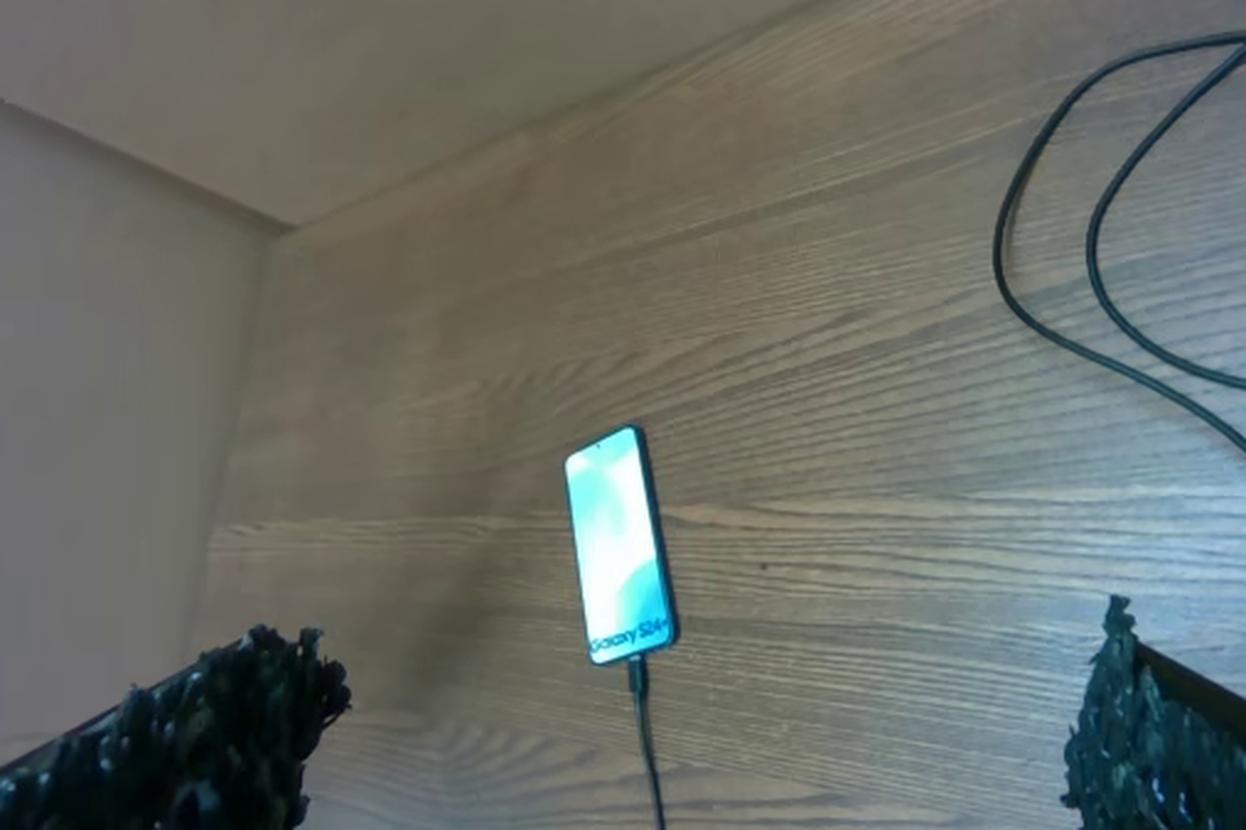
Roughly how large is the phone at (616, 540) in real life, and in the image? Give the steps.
Actual span ≈ 15.5 cm
Opposite edges: (599, 440), (636, 653)
Apparent span = √((636 − 599)² + (653 − 440)²) = 216 px
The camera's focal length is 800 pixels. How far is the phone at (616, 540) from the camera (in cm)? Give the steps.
Distance = focal length × actual span ÷ apparent span = 800 × 15.5 ÷ 216 = 57.4 cm
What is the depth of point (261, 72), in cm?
72.1
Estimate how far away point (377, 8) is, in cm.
63.7
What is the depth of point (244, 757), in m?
0.080
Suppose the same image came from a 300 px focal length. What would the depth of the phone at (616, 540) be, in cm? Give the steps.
Distance = focal length × actual span ÷ apparent span = 300 × 15.5 ÷ 216 = 21.5 cm
